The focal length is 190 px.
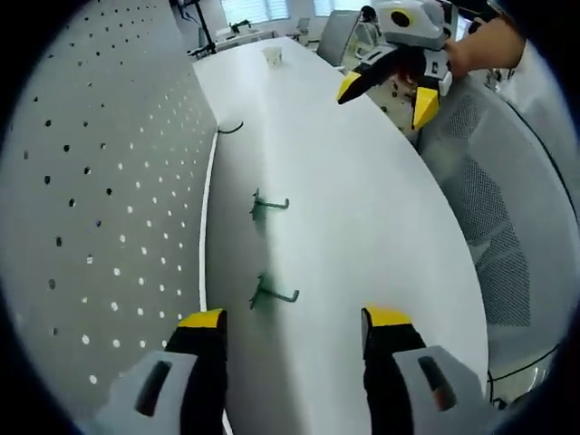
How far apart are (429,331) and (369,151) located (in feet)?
0.882

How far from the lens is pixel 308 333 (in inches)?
6.81

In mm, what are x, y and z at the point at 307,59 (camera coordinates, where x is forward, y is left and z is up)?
(561, -60, 645)

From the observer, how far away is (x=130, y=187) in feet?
0.374

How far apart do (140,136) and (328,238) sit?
231 millimetres

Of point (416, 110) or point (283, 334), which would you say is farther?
point (283, 334)

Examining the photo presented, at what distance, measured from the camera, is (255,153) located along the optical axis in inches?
11.90

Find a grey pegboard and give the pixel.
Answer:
(109, 208)

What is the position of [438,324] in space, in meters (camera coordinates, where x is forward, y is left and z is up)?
(0.149, -0.169, -0.120)

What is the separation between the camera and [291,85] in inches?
16.75

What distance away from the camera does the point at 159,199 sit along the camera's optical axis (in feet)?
0.507

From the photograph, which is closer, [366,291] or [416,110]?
[416,110]

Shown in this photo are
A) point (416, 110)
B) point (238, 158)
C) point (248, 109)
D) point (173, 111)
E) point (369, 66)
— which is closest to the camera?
point (416, 110)

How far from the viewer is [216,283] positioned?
209 mm

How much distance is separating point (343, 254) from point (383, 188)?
0.369 feet

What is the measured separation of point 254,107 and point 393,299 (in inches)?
17.88

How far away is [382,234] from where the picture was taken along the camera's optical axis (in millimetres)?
211

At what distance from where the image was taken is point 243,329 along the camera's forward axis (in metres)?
0.180
